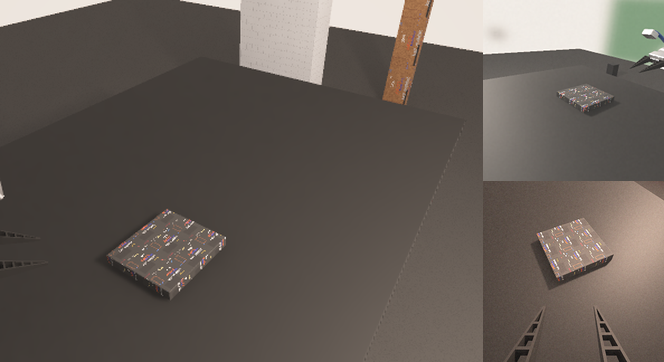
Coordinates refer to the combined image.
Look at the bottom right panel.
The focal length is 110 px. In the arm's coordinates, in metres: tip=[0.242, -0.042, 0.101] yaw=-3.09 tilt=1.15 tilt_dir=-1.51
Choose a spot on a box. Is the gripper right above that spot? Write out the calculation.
Box: at (573, 248)
Going straight down, the gripper lands at: (574, 321)
Gap right in the picture: about -0.001 m
Gap up in the picture: about 0.195 m
Picture right, in the arm's axes = (cos(yaw), sin(yaw)) = (cos(-3.09), sin(-3.09)) = (-0.999, -0.052)
Picture up, in the arm's axes = (-sin(yaw), cos(yaw)) = (0.052, -0.999)
Move = gap right * picture right + gap up * picture up = -0.001 * (-0.999, -0.052) + 0.195 * (0.052, -0.999) = (0.011, -0.195) m
New position = tip + move = (0.242, -0.042) + (0.011, -0.195) = (0.253, -0.237) m
Length of the move = sqrt(0.011^2 + (-0.195)^2) = 0.195 m
Lined up (within 0.02 m)? 0.195 >= 0.02, so no
